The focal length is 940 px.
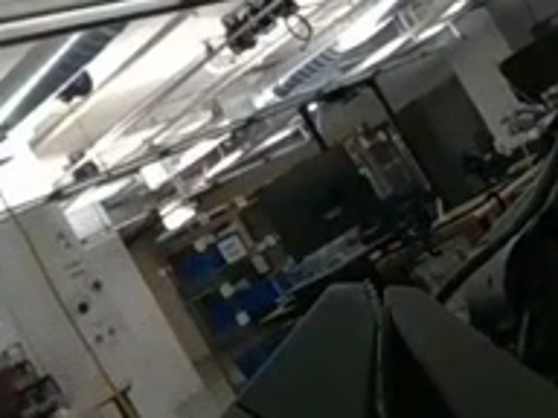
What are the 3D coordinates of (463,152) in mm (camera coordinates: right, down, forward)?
(996, -310, 5061)

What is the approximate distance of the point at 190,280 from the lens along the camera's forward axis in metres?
5.291

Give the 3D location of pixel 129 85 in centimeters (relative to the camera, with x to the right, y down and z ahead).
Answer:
(-83.6, -69.6, 525.4)

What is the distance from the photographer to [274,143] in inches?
209.68

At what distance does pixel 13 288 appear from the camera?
5.099 meters

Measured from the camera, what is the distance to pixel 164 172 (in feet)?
17.654

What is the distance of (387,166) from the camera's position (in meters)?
5.072

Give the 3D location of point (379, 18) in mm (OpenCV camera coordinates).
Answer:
(569, -1083, 5286)

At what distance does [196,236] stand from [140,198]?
0.391 meters

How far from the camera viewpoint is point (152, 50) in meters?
5.214

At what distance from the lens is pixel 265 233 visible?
510.2cm

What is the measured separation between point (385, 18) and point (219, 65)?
97.4 cm

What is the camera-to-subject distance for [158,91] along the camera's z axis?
531.2 cm

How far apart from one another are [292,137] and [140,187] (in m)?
0.906

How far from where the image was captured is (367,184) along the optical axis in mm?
4984

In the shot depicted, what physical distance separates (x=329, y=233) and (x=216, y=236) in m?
0.689
